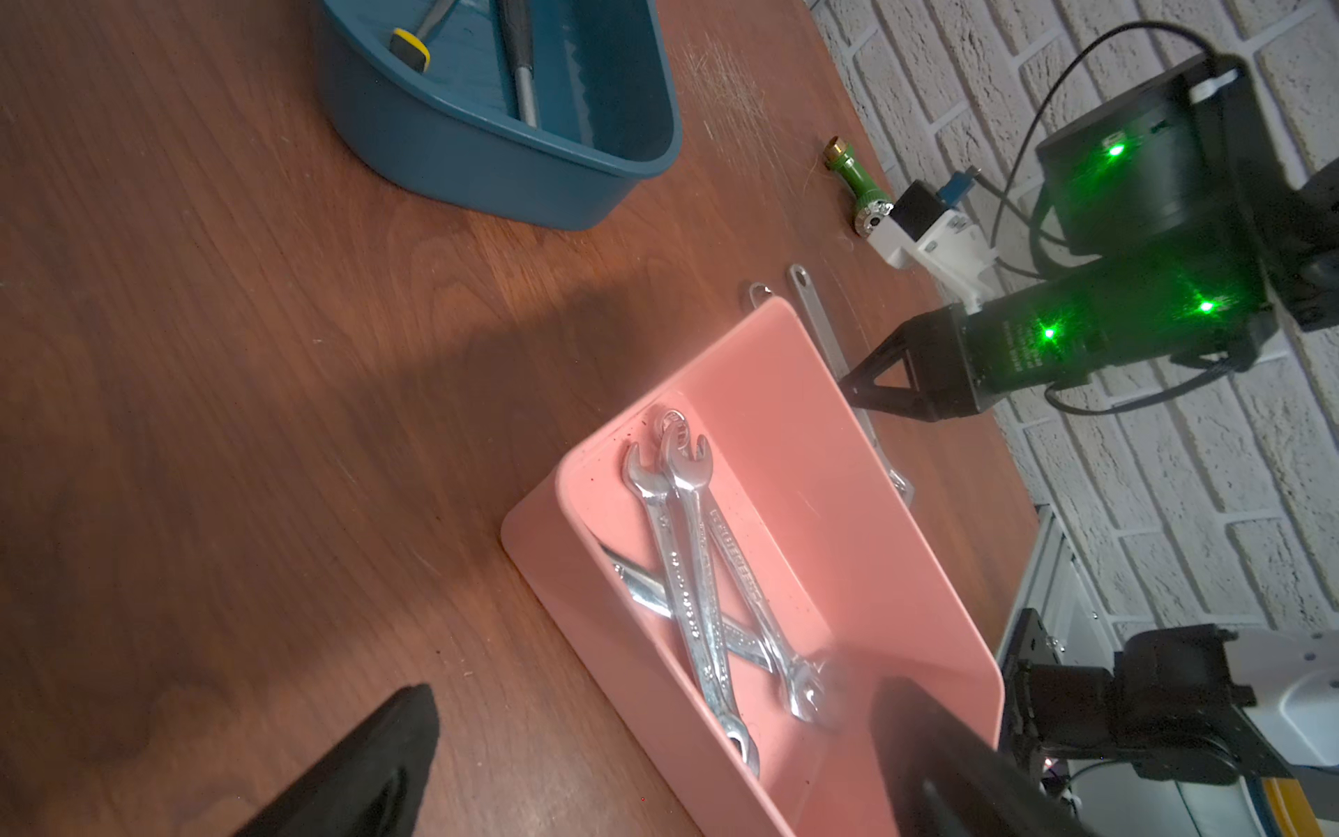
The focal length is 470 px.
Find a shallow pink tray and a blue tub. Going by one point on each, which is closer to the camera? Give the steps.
Shallow pink tray: at (862, 597), depth ≈ 27.7 cm
Blue tub: at (434, 129), depth ≈ 18.1 cm
Comparison: 18.1 < 27.7
Closer: blue tub
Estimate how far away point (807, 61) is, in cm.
54.3
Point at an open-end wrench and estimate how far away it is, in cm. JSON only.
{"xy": [648, 483], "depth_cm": 24.4}
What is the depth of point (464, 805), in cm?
16.6
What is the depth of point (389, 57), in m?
0.160
